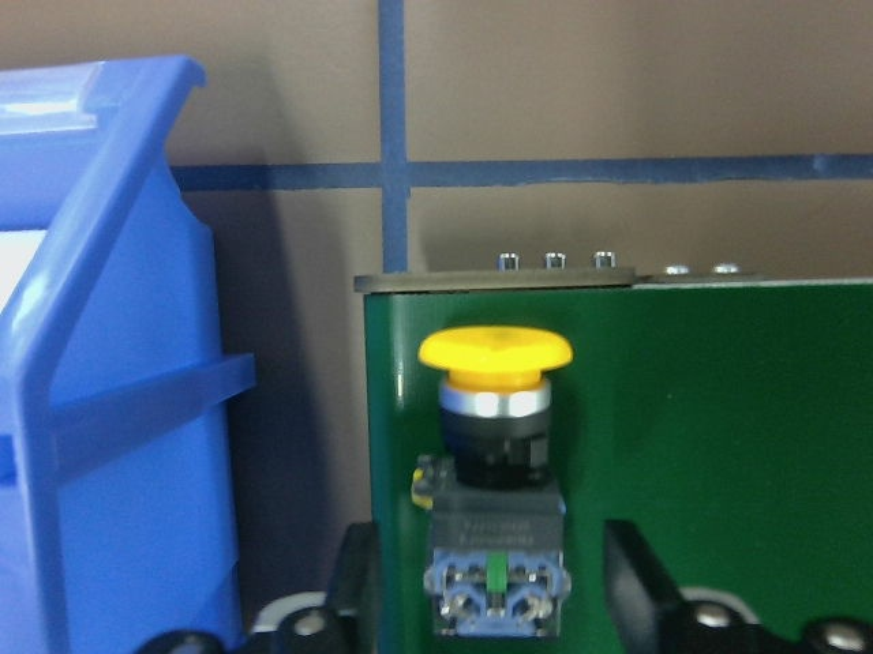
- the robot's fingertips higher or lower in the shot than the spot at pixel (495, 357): lower
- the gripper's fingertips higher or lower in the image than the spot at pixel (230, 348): lower
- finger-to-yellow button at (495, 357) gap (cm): 5.0
